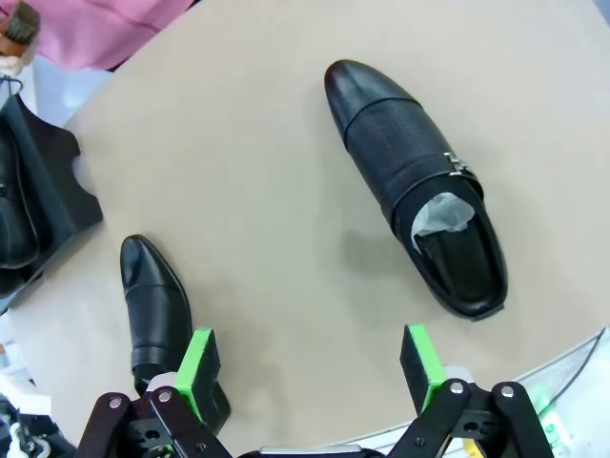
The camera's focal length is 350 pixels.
The camera is separated from the point at (143, 182) by 0.420m.
The camera is separated from the point at (103, 154) by 0.438m.
The camera is separated from the point at (411, 19) by 0.314m.
The camera is separated from the point at (319, 296) by 0.370m.
